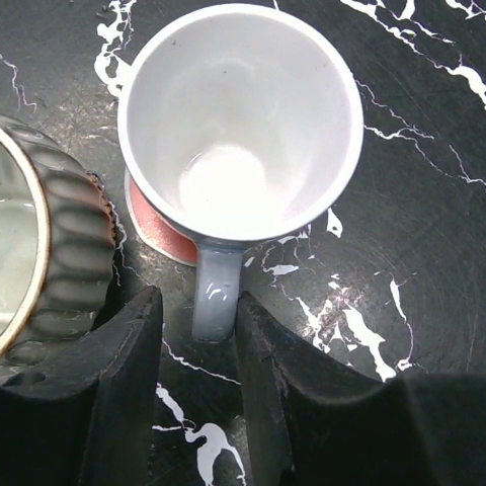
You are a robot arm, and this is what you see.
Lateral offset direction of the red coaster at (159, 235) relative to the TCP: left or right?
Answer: left
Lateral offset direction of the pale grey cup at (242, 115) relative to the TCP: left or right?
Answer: right
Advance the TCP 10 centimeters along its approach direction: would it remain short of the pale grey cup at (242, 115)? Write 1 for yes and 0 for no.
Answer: 0
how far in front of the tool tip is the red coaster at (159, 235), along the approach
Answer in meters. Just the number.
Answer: 0.055
